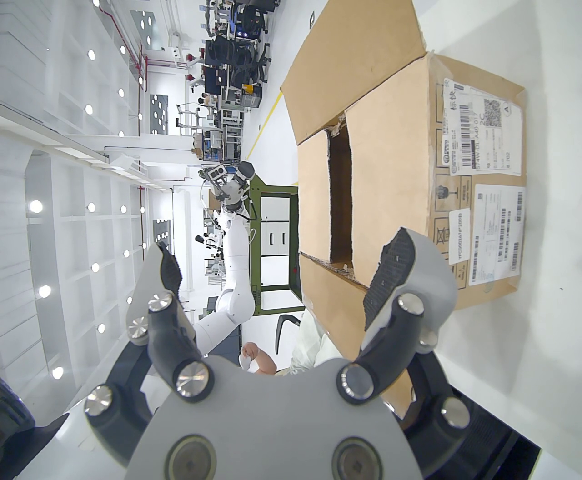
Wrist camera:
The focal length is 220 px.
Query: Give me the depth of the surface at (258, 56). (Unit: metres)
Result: approximately 3.74 metres
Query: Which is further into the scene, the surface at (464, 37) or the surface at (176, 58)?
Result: the surface at (176, 58)
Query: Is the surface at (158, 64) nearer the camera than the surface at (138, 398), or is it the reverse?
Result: the surface at (138, 398)
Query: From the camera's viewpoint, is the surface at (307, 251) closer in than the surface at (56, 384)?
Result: yes
